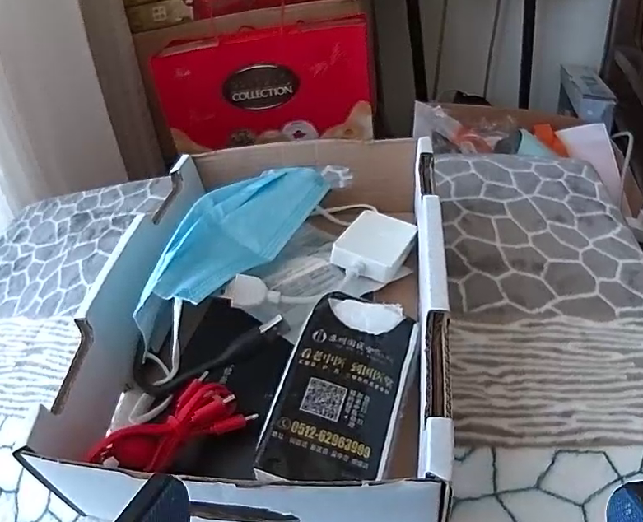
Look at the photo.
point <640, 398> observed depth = 221 millimetres
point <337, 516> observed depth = 169 millimetres
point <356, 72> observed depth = 707 millimetres
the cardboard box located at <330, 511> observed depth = 166 millimetres
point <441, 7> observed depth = 862 millimetres
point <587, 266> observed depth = 307 millimetres
